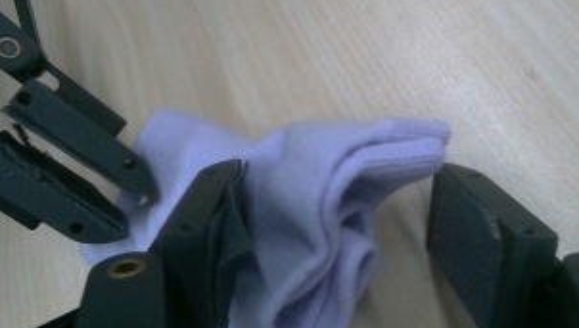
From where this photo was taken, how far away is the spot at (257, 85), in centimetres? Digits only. 14.1
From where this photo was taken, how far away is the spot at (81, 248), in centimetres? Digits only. 13.8
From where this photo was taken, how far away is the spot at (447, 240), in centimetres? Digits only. 8.3
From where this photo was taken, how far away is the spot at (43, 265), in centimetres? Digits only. 14.6
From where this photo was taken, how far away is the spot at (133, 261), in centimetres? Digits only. 6.4
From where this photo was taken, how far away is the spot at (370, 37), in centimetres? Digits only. 13.3
